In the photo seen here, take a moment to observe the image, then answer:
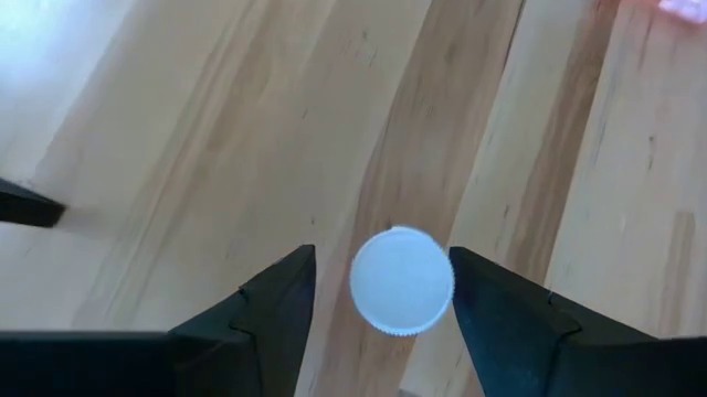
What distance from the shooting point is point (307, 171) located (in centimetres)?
15.9

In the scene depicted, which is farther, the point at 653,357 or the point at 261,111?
the point at 261,111

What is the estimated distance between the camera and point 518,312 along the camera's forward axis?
0.229ft

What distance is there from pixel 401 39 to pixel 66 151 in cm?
16.2

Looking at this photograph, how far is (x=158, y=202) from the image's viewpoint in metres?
0.155

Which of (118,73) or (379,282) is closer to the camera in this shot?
(379,282)

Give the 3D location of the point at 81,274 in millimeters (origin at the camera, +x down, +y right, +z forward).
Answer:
(30, -115, 148)

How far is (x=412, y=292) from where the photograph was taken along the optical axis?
8.7cm

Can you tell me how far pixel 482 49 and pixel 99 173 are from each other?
7.29 inches

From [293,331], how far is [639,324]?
15.6cm

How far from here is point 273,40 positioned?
0.558ft

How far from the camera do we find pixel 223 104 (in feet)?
0.537

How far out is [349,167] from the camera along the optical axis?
6.30 inches

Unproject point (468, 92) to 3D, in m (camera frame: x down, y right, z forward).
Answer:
(-0.052, 0.053, 0.168)

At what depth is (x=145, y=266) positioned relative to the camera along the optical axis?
0.150 metres

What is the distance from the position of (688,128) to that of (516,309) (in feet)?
0.553

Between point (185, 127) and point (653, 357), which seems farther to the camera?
point (185, 127)
